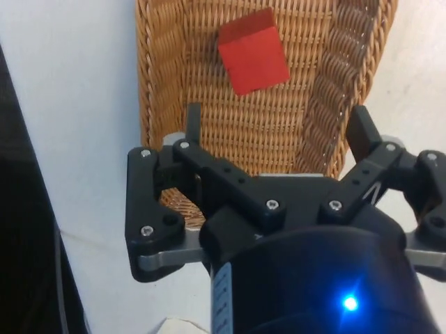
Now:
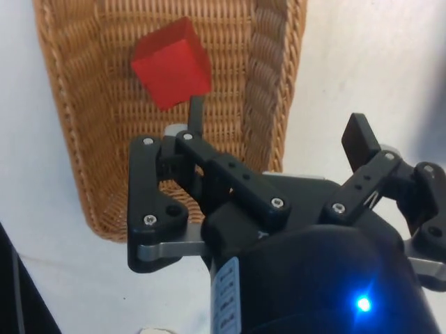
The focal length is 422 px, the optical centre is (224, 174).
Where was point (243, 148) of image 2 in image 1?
[301, 142]
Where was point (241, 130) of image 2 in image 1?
[302, 124]
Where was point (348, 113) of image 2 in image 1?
[407, 114]
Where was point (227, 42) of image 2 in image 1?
[304, 36]
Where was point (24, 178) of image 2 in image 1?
[81, 155]
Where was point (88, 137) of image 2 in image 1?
[160, 117]
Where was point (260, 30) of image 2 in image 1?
[340, 26]
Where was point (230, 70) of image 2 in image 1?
[302, 64]
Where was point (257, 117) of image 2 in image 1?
[323, 111]
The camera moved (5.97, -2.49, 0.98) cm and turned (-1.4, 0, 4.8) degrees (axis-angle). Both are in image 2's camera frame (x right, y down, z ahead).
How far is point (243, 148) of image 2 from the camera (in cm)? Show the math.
Match in image 1: (301, 142)
Lens distortion: small
Corrected for the turn = (301, 142) rotated by (1.4, 0, -4.8) degrees = (298, 125)
Shift in x = 298 − 243 = 55 px
Pixels from centre = 298 − 224 = 74 px
Depth = (focal length × move right − pixels from centre × move ahead) / shift = (422 × 5.97 − 74 × 0.98) / 55 = (2519.34 − 72.52) / 55 = 2446.82 / 55 = 44.5 cm
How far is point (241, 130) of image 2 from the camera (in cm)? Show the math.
Match in image 1: (302, 124)
Lens distortion: small
Corrected for the turn = (302, 124) rotated by (1.4, 0, -4.8) degrees = (297, 107)
Shift in x = 297 − 241 = 56 px
Pixels from centre = 297 − 224 = 73 px
Depth = (focal length × move right − pixels from centre × move ahead) / shift = (422 × 5.97 − 73 × 0.98) / 56 = (2519.34 − 71.54) / 56 = 2447.8 / 56 = 43.7 cm
